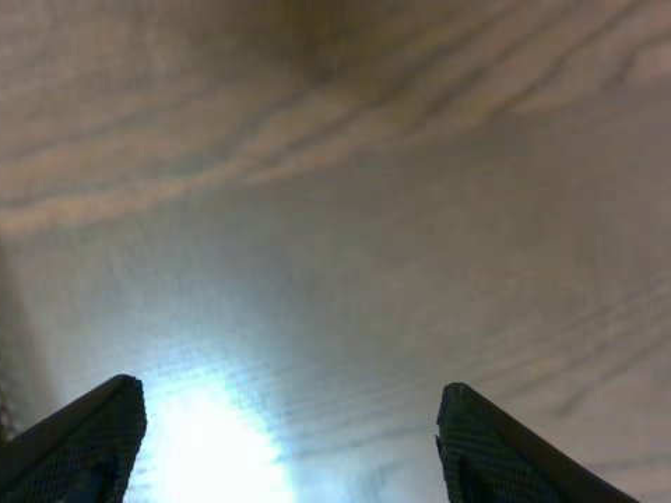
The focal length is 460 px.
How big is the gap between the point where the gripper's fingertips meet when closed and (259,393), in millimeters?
176

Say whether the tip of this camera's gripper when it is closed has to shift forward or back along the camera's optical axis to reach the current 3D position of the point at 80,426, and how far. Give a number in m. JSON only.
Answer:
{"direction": "back", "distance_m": 0.022}

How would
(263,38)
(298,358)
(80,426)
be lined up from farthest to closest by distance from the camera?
(298,358) → (263,38) → (80,426)

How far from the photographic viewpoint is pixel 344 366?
10.41 inches

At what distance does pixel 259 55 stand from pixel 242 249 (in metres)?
0.10

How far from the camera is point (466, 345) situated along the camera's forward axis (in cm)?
27.2

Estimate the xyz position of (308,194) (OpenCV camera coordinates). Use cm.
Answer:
(-1.6, -3.1, 25.1)

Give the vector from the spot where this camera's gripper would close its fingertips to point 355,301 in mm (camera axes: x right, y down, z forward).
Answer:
(21, -6, 166)

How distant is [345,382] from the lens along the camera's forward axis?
26.5 centimetres

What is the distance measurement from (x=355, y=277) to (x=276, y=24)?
14.4 cm

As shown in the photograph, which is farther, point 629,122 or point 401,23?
point 629,122

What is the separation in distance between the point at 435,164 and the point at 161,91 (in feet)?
0.51

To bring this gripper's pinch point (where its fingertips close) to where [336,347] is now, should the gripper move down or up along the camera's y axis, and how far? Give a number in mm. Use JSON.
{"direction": "down", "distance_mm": 21}

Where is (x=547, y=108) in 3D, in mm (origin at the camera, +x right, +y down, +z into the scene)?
(116, -79, 262)

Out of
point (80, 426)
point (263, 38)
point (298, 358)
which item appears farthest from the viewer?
point (298, 358)

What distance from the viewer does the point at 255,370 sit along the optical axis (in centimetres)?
25.8

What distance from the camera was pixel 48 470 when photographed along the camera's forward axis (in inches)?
2.51

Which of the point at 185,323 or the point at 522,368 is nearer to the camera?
the point at 185,323

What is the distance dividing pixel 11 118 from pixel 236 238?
5.41 inches

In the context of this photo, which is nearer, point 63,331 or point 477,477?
point 477,477

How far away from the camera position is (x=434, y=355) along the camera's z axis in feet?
0.89

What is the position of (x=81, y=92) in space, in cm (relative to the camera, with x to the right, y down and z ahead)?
(-13.6, -8.5, 22.9)

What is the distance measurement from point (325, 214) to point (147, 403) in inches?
5.87

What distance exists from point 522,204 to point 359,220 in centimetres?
9.2

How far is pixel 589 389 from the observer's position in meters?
0.28

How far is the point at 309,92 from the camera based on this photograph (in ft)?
0.80

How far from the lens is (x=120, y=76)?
231 mm
